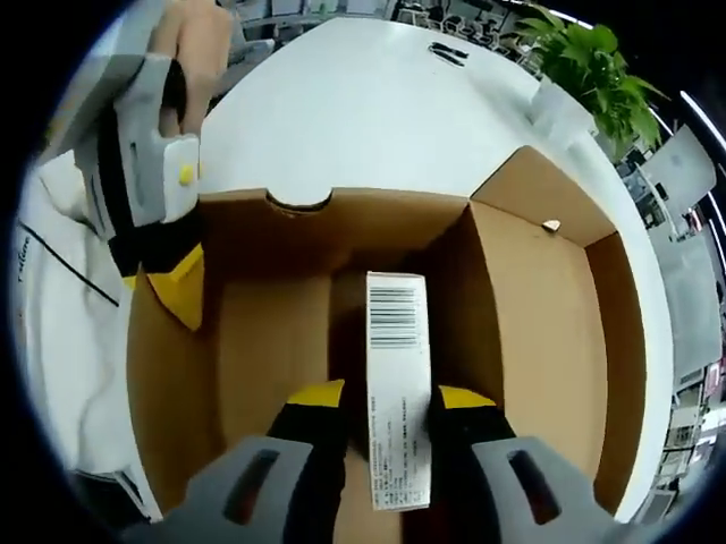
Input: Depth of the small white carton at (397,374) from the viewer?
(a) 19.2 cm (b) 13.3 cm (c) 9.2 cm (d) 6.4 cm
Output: (c)
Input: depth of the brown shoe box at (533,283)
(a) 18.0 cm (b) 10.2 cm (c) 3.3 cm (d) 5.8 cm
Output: (b)
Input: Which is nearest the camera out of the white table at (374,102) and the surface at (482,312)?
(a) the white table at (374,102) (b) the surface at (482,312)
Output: (b)
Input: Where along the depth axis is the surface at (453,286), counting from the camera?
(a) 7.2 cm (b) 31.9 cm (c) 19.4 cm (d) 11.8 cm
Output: (d)
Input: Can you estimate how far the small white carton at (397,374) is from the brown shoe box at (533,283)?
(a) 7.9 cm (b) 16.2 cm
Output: (a)
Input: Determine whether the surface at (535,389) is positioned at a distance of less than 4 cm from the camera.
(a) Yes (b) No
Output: (b)
